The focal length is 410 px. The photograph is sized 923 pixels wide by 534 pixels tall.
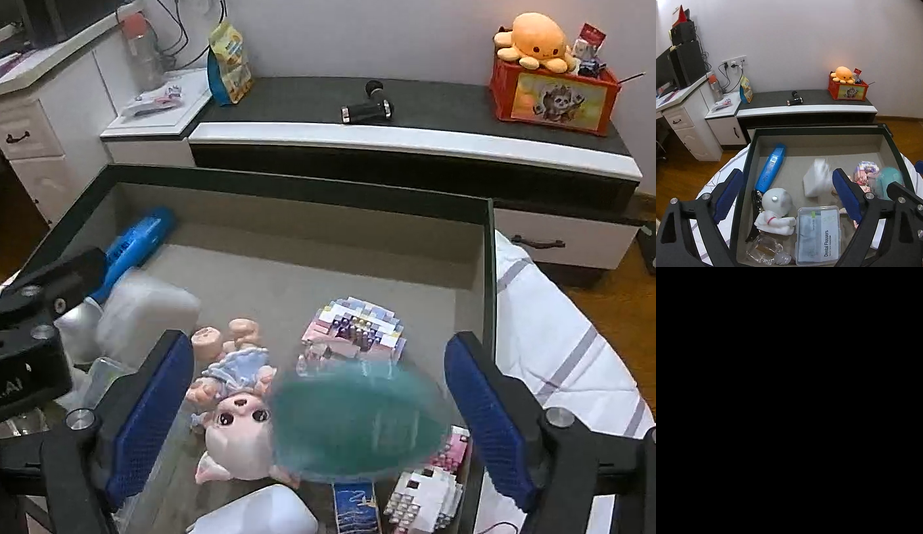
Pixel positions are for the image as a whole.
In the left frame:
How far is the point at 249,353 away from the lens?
0.186m

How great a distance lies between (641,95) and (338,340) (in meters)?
1.341

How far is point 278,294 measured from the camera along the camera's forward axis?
255 mm

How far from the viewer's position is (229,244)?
28.1 cm

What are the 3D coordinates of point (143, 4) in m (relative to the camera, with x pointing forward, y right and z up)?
(1.015, -0.601, 0.843)

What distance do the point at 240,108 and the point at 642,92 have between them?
126.3 centimetres

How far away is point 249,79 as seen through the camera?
1.122 meters

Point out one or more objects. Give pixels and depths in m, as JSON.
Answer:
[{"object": "doll", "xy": [233, 414], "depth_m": 0.168}, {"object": "teal round case", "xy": [357, 427], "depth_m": 0.102}]

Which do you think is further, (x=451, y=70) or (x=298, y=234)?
(x=451, y=70)

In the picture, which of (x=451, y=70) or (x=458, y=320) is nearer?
(x=458, y=320)

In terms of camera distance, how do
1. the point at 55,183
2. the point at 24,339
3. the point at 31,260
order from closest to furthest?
1. the point at 24,339
2. the point at 31,260
3. the point at 55,183

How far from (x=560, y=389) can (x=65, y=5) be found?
1295 millimetres

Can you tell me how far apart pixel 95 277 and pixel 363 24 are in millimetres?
1113

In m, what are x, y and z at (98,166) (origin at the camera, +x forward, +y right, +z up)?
(1.027, -0.675, 0.283)

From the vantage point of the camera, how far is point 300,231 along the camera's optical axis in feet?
0.884

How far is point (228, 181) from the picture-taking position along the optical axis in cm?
25.9

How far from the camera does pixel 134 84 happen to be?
1092 mm

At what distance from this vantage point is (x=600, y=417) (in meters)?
0.179
